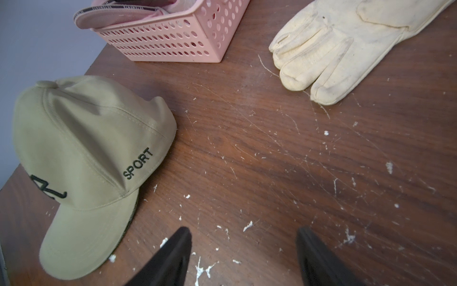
Along the camera's viewing axis, the pink basket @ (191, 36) is 24 centimetres out.
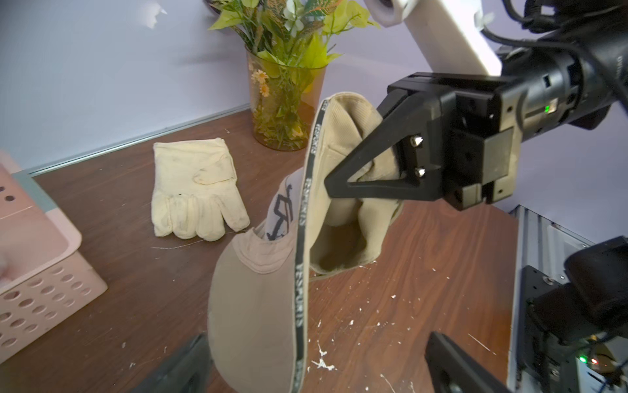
Along the camera's viewing axis, the cream glove is 37 centimetres out.
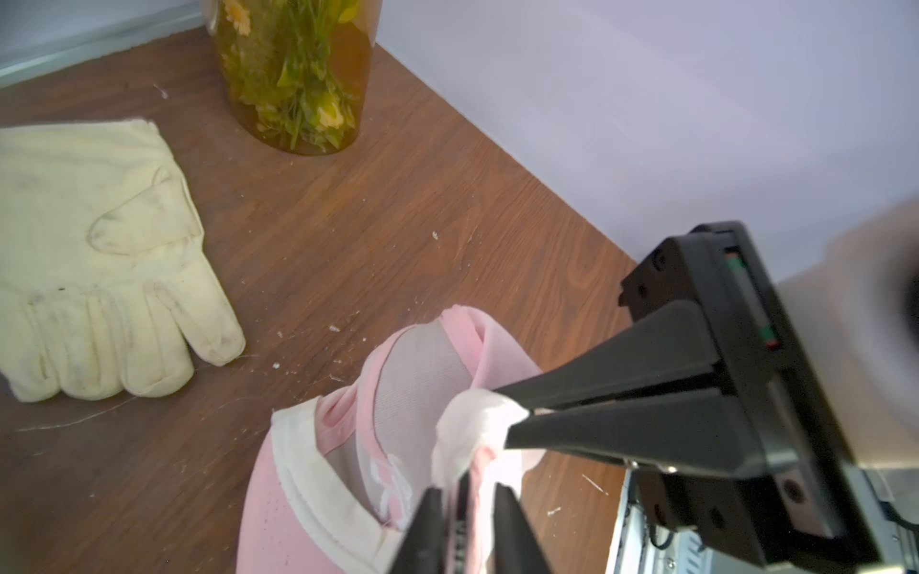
Along the camera's viewing axis, the cream glove is 25 centimetres out.
